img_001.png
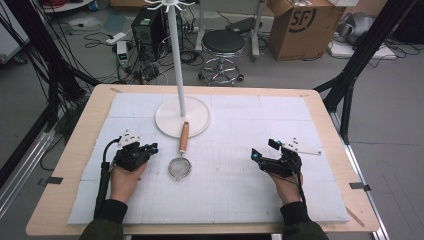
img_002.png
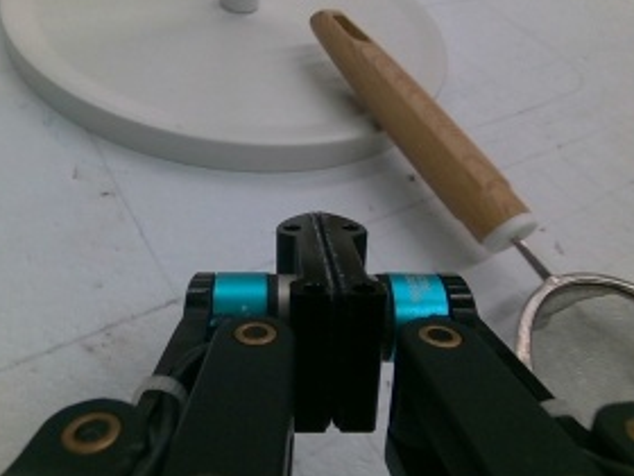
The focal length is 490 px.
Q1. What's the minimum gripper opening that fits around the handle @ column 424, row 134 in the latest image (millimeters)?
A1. 20

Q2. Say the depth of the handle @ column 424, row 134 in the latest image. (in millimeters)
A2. 171

